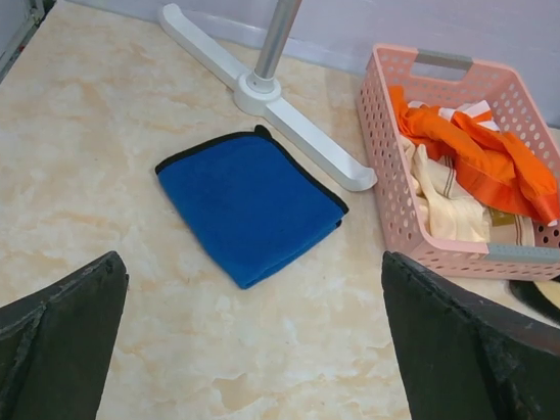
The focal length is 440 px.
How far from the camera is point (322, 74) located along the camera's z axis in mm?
632

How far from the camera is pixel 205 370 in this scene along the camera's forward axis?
0.378 metres

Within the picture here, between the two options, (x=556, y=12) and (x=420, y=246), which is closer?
(x=420, y=246)

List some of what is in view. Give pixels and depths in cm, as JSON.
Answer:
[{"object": "pale peach soft-fabric underwear", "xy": [438, 194], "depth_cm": 48.8}, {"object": "pink perforated plastic basket", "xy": [487, 255], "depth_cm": 41.7}, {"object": "crumpled orange clothes", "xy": [496, 153], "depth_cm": 52.3}]

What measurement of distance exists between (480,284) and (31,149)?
0.509 metres

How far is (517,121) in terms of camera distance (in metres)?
0.584

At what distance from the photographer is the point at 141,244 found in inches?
16.70

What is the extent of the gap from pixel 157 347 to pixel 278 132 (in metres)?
0.292

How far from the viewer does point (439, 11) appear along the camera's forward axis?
1.971ft

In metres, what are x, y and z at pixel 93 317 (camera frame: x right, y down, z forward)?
(-0.050, 0.029, 0.116)

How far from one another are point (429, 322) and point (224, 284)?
330mm

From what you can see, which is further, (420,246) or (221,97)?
(221,97)

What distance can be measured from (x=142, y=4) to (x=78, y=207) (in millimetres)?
335

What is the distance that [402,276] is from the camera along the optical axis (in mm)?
131

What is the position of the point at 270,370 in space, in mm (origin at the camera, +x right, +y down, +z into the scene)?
(-9, 142, 392)

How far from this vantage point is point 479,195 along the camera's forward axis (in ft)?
1.669

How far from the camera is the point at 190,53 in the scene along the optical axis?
1.923 feet

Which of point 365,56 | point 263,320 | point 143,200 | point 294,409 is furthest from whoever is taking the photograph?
point 365,56
